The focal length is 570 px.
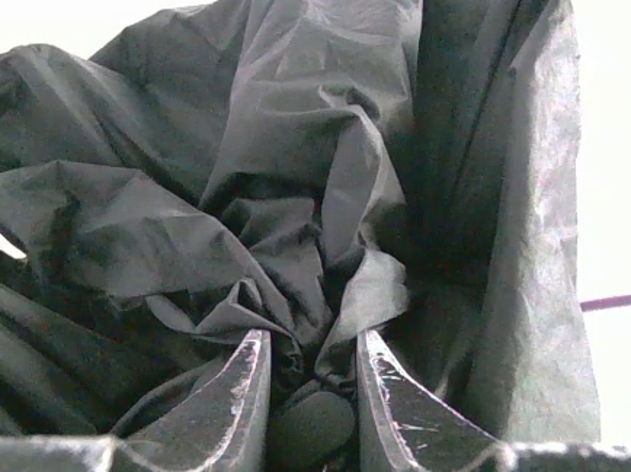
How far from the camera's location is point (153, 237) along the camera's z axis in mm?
181

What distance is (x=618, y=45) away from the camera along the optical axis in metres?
0.68

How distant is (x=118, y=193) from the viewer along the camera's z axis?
19.5 centimetres

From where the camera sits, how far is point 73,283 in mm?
195

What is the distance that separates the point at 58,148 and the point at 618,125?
68.6cm

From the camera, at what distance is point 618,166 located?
707 millimetres

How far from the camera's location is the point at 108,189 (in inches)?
7.71

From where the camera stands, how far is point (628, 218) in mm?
716

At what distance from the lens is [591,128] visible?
71.1 centimetres

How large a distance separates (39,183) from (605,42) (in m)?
0.69

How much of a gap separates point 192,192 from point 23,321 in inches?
2.76

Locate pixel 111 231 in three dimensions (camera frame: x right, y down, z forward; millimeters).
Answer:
(-67, -2, 187)

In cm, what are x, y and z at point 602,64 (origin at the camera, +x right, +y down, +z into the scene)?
(34.5, -20.6, 68.7)

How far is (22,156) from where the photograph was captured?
0.20 m

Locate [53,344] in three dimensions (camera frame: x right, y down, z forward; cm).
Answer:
(-8.6, 3.6, 18.6)
